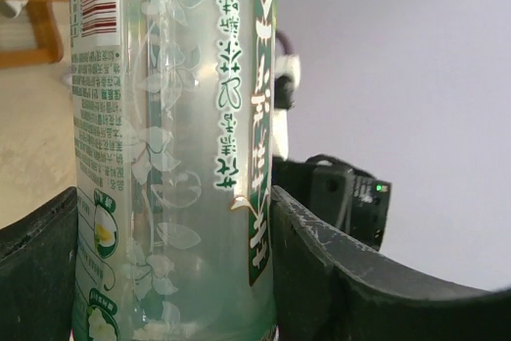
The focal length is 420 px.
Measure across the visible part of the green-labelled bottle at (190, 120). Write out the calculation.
True size ≈ 5.3 cm
Edges: (73, 120), (271, 120)
Size in the image = 271 − 73 = 198 px
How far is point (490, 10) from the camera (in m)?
0.615
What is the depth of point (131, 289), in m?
0.105
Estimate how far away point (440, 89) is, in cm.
66.0
